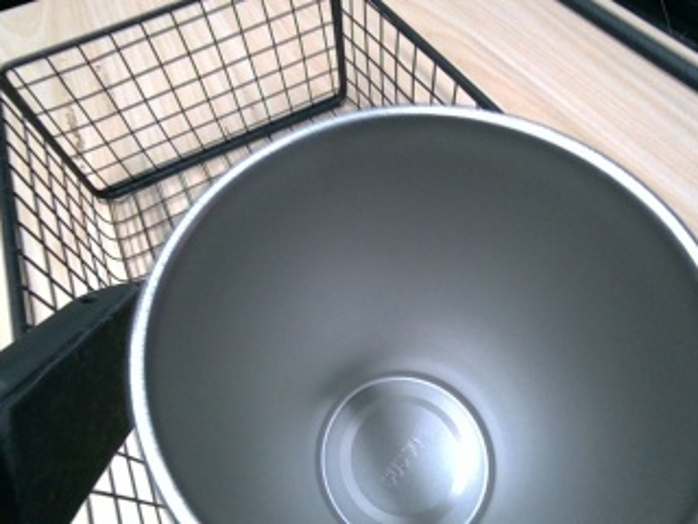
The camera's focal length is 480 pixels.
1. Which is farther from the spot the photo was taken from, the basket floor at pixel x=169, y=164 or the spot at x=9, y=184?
basket floor at pixel x=169, y=164
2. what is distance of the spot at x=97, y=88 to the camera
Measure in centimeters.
29.5
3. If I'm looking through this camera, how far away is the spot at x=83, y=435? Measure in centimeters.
6.3
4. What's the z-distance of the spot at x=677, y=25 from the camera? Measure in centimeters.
124.6
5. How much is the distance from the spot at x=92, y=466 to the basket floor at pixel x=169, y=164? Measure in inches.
8.2
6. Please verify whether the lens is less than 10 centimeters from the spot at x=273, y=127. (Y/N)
N
